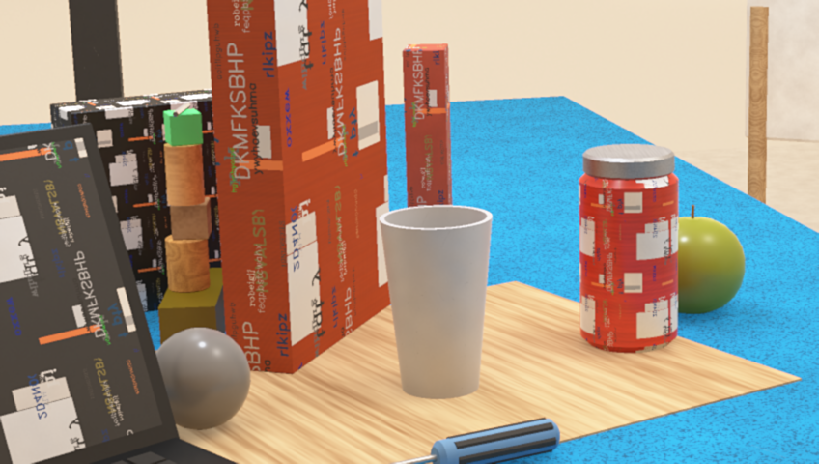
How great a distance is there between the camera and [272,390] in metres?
1.049

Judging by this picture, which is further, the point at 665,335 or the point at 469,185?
the point at 469,185

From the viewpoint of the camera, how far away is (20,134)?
0.915m

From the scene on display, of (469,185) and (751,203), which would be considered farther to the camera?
(469,185)

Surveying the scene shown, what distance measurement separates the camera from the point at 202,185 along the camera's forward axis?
1.156m

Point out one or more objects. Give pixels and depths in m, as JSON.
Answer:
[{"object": "screwdriver", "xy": [494, 444], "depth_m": 0.896}, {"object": "cylinder", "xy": [187, 265], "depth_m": 1.159}]

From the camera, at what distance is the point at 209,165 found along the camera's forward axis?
4.121 feet

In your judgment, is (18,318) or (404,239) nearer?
(18,318)

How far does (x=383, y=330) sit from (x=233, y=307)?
0.141 meters

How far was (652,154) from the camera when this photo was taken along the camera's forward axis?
108.7cm

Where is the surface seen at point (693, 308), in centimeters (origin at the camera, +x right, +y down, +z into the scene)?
(21.2, 5.7, 117.9)

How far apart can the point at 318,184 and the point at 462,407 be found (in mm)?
201

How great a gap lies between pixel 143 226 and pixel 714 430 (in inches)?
19.79

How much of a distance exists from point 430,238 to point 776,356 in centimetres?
27.5

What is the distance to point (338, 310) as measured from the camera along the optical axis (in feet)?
3.768

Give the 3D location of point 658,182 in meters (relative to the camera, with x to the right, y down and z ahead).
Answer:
(0.170, -0.034, 1.078)

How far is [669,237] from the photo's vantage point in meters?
1.090

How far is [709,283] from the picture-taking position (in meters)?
1.163
